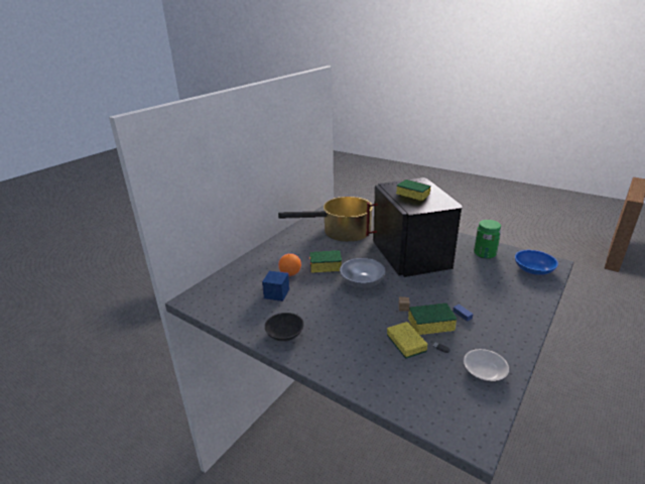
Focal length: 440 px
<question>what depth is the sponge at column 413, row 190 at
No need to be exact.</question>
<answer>About 1.3 meters.</answer>
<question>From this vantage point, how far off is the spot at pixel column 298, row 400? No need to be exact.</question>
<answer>Roughly 1.9 meters.</answer>
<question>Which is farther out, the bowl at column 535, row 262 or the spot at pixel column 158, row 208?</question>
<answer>the bowl at column 535, row 262</answer>
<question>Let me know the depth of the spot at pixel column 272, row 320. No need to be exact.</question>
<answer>Depth: 1.1 meters.</answer>
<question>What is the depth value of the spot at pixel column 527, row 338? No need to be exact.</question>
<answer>Estimated at 1.1 meters.</answer>
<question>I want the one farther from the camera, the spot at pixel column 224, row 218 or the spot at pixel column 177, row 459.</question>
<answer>Probably the spot at pixel column 177, row 459.</answer>
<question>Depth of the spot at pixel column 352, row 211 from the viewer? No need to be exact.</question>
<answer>Around 1.6 meters.</answer>
